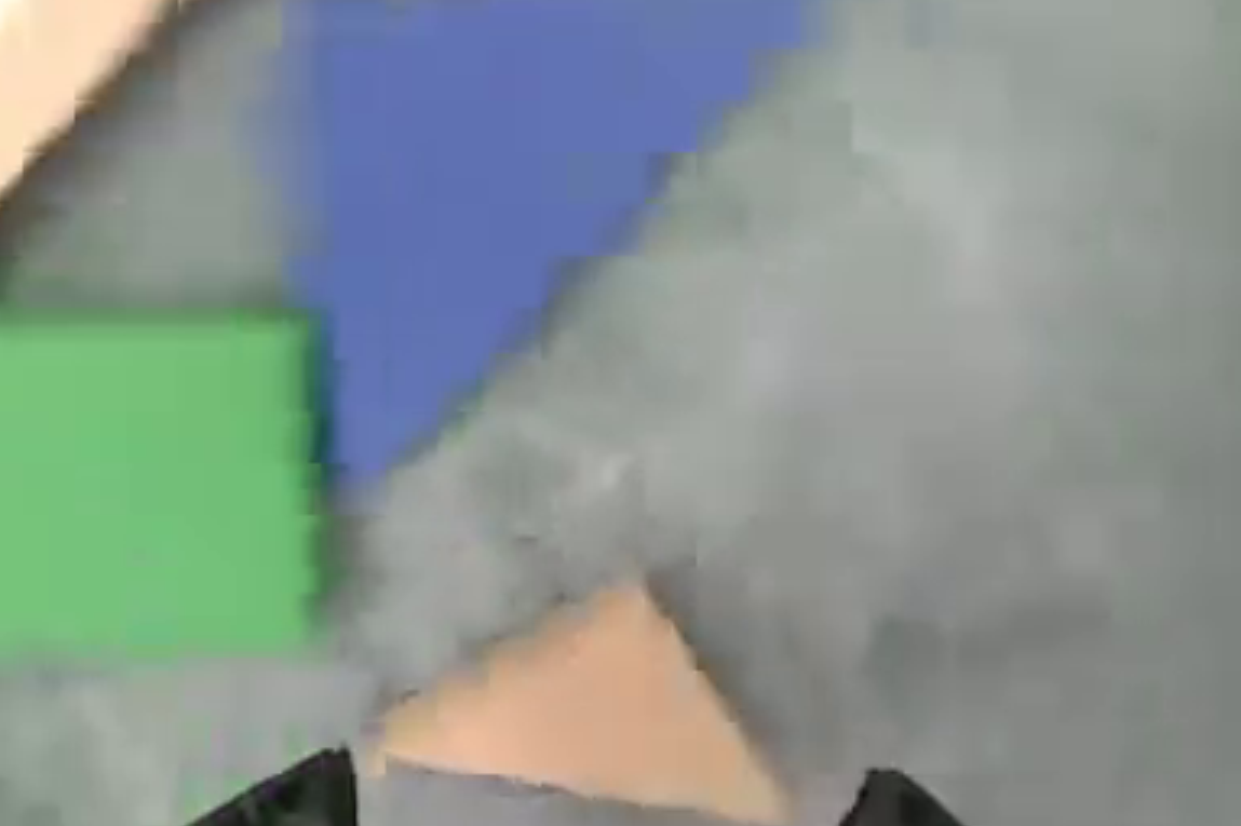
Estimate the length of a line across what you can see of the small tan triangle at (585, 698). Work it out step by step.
Actual size ≈ 2.3 cm
Opposite edges: (573, 795), (600, 590)
Apparent size = √((600 − 573)² + (795 − 590)²) = 207 px
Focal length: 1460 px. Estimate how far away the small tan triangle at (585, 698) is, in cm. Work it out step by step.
Depth = focal length × actual size ÷ apparent size = 1460 × 2.3 ÷ 207 = 16.2 cm
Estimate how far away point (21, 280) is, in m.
0.143
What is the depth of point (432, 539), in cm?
15.7
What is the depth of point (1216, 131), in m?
0.144
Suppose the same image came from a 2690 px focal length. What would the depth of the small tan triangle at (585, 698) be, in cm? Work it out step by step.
Depth = focal length × actual size ÷ apparent size = 2690 × 2.3 ÷ 207 = 29.9 cm
